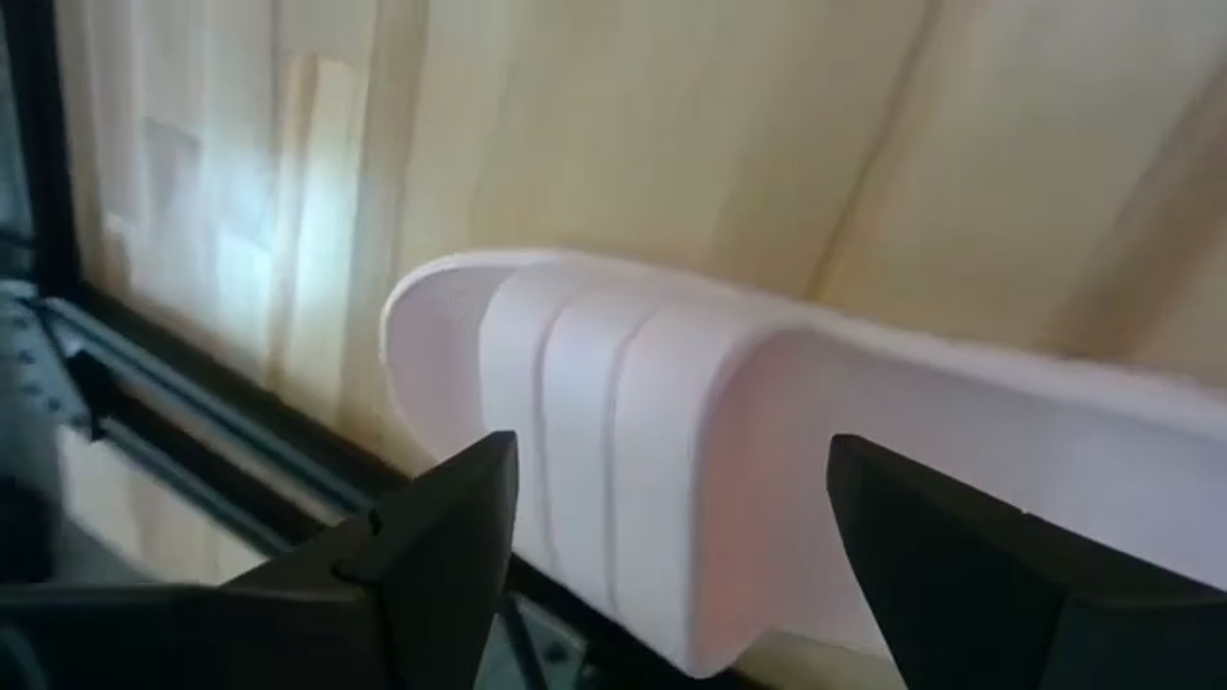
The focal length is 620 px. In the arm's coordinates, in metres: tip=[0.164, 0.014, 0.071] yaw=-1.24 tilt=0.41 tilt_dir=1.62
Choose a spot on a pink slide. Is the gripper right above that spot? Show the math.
Pink slide: pixel (675, 384)
Where the gripper would land: (706, 421)
Error right in the image ~ -0.007 m
Error up in the image ~ 0.007 m
Image right, in the arm's axes = (cos(yaw), sin(yaw)) = (cos(-1.24), sin(-1.24)) = (0.325, -0.946)
Image up, in the arm's axes = (-sin(yaw), cos(yaw)) = (0.946, 0.325)
Move = error right * image right + error up * image up = -0.007 * (0.325, -0.946) + 0.007 * (0.946, 0.325) = (0.004, 0.009) m
Goal = tip + move = (0.164, 0.014) + (0.004, 0.009) = (0.168, 0.023) m
Length of the move = sqrt(0.004**2 + 0.009**2) = 0.010 m
Lined up (within 0.02 m)? 0.010 < 0.02, so yes
